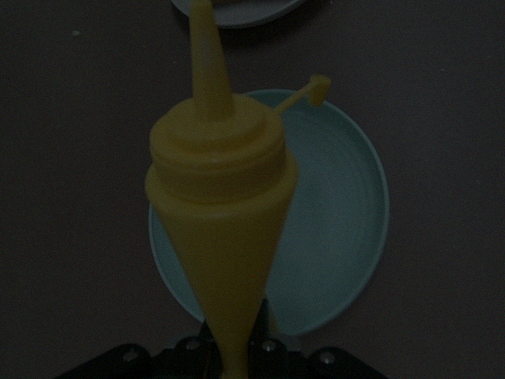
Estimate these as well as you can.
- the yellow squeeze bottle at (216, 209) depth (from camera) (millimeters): 81
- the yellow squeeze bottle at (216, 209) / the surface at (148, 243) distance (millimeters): 269
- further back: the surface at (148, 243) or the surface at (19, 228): surface at (19, 228)
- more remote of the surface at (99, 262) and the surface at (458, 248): surface at (99, 262)
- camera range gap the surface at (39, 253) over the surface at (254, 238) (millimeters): 285
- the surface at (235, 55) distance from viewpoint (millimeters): 343
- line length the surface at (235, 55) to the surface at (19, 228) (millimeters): 296
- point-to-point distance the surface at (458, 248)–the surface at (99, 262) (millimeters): 314
